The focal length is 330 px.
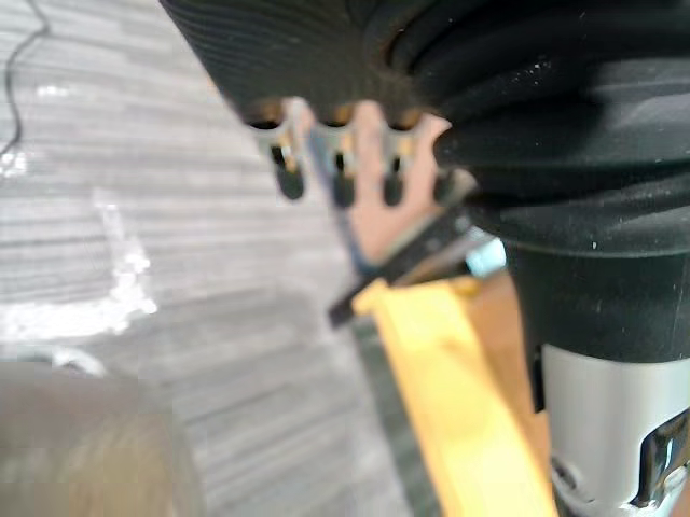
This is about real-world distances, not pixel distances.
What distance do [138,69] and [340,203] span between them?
0.808 meters

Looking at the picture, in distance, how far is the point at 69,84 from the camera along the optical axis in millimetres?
604

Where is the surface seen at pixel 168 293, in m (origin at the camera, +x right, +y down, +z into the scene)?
(-0.305, 0.038, 0.537)

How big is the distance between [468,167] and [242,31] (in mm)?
55

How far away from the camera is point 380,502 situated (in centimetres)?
56.6

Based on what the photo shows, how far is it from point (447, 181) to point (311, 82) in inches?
3.31

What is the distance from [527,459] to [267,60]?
0.598m

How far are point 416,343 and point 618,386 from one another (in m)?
0.461

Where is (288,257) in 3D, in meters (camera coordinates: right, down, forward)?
(-0.138, -0.026, 0.686)

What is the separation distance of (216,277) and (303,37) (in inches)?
22.67

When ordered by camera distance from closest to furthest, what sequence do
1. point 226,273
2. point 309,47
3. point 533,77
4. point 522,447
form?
1. point 533,77
2. point 309,47
3. point 522,447
4. point 226,273

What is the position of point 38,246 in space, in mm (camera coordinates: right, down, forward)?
(-463, -36, 473)

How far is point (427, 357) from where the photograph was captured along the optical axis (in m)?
0.502

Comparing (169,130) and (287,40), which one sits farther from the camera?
(169,130)

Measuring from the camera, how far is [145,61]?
0.721m

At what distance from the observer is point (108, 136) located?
602 millimetres

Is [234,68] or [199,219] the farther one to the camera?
[199,219]

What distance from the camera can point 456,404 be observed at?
48.8cm

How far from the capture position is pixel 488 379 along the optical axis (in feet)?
1.709

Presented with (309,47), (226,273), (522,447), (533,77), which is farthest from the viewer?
(226,273)

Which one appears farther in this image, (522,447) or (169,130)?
(169,130)

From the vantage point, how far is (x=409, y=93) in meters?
0.089

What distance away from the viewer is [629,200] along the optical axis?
0.155 ft
